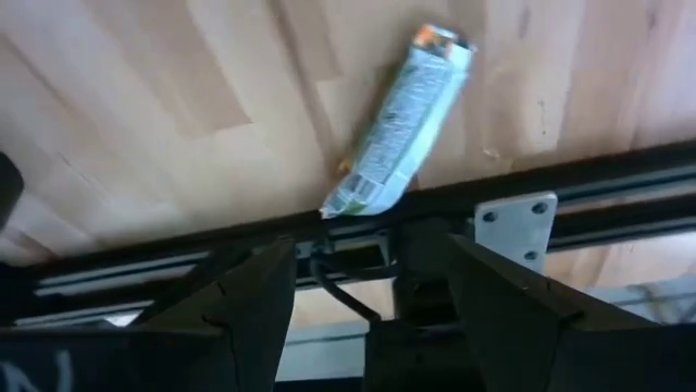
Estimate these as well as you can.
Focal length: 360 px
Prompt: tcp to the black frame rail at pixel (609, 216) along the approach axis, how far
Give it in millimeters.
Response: Looking down the gripper's axis, the fingertips are behind the black frame rail at pixel (609, 216) by 128 mm.

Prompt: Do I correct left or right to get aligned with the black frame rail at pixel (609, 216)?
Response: Relative to the end effector, the black frame rail at pixel (609, 216) falls on the right.

